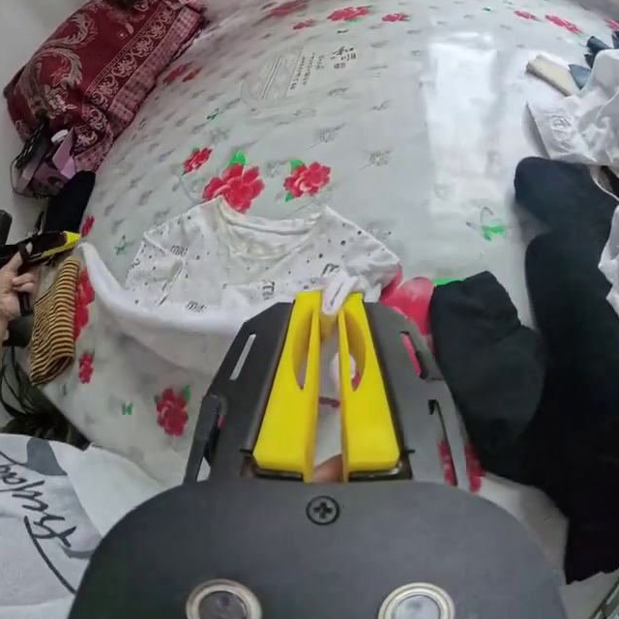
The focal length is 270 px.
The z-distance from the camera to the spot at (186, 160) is 52 cm.
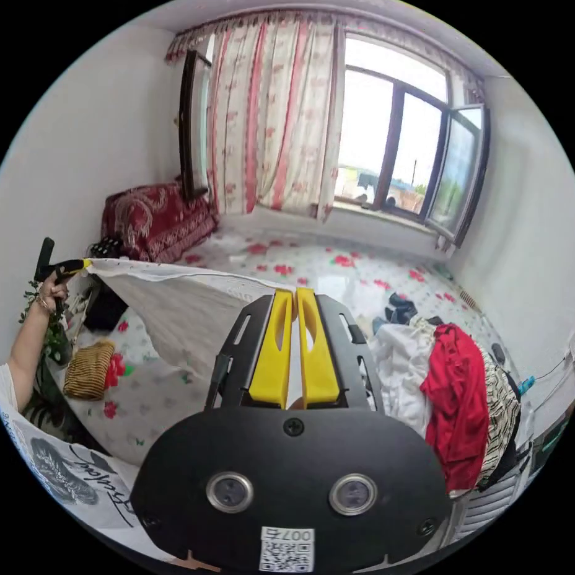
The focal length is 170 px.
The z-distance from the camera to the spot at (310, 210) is 138 cm.
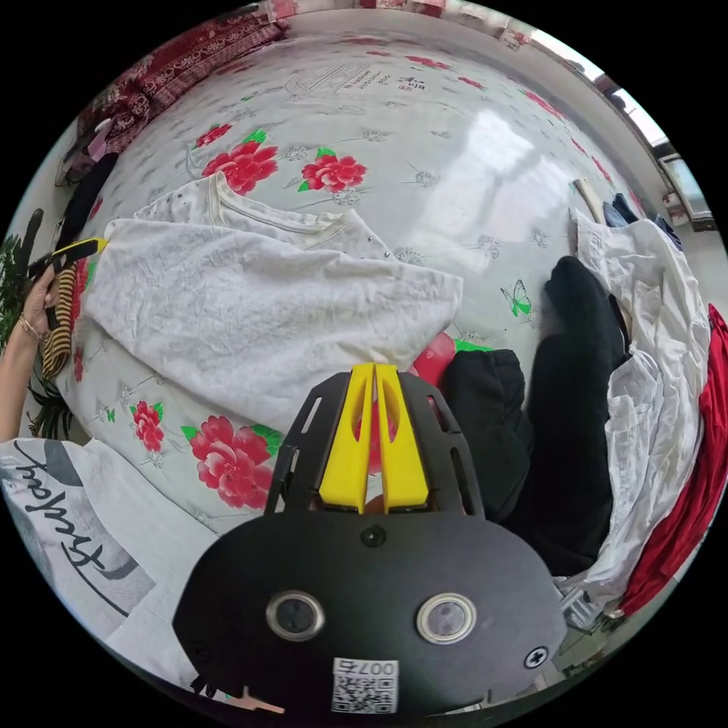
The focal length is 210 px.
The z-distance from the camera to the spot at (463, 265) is 20 cm.
